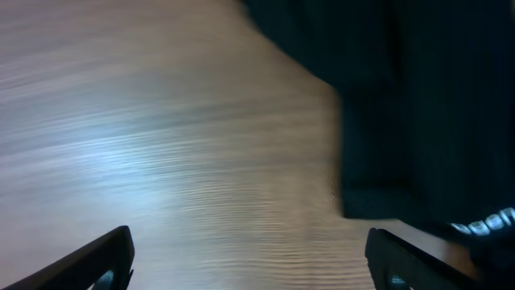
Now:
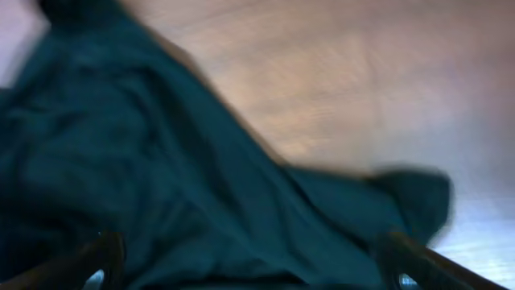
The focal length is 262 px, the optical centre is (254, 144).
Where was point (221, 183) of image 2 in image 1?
out of view
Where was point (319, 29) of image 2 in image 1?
[248, 153]
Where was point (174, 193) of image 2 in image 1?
out of view
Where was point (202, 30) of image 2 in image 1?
[117, 133]
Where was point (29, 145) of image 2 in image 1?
out of view
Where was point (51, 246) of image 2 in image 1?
out of view
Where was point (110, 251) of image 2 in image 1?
on the gripper
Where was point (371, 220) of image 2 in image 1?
out of view
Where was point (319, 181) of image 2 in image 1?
out of view
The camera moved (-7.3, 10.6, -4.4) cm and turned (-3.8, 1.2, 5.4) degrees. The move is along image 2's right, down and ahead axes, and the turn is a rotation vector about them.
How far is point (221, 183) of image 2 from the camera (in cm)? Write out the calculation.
Same point in image 1: out of view, so can't triangulate
Estimated depth ≈ 27.6 cm
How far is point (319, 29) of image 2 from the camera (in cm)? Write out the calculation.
Same point in image 1: (248, 153)
Lens distortion: small
Corrected for the turn = (248, 153) rotated by (3.8, -1.2, -5.4) degrees = (243, 136)
Parallax in y = 136 - 29 = 107 px
Pixels from centre = 136 - 144 = -8 px
Depth = (focal length × move down - pixels from centre × move ahead) / parallax = (262 × 10.6 - (-8) × (-4.4)) / 107 = (2777.2 - 35.2) / 107 = 2742 / 107 = 25.6 cm
